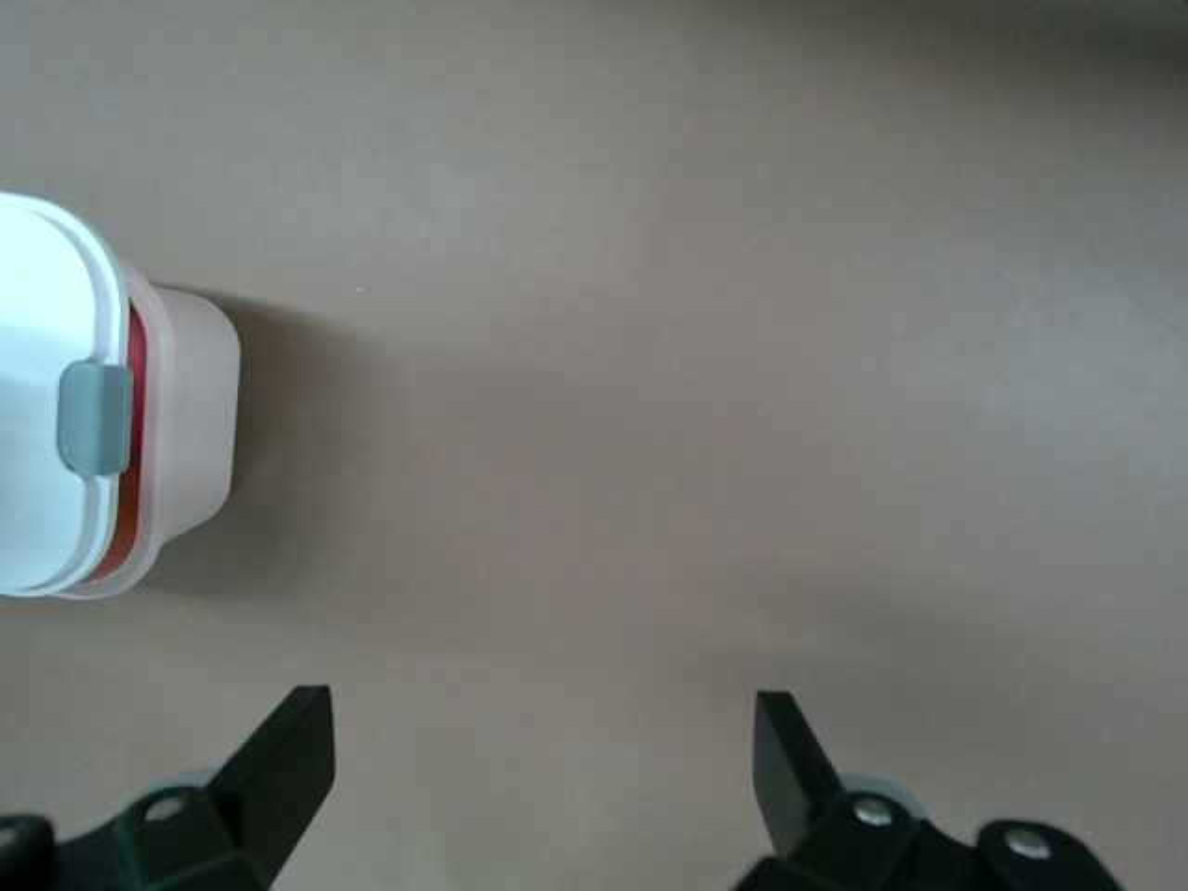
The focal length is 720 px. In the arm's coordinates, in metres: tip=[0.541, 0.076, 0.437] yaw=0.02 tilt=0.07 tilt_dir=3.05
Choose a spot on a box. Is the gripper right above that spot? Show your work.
Box: at (47, 372)
Where the gripper would land: (618, 463)
Gap right in the picture ≈ -0.338 m
Gap up in the picture ≈ 0.081 m
Picture right, in the arm's axes = (cos(yaw), sin(yaw)) = (cos(0.02), sin(0.02)) = (1.000, 0.020)
Picture up, in the arm's axes = (-sin(yaw), cos(yaw)) = (-0.020, 1.000)
Move = gap right × picture right + gap up × picture up = -0.338 × (1.000, 0.020) + 0.081 × (-0.020, 1.000) = (-0.340, 0.074) m
Target = tip + move = (0.541, 0.076) + (-0.340, 0.074) = (0.201, 0.150) m
Distance to move = √((-0.340)² + 0.074²) = 0.348 m
Lined up (within 0.02 m)? 0.348 ≥ 0.02, so no
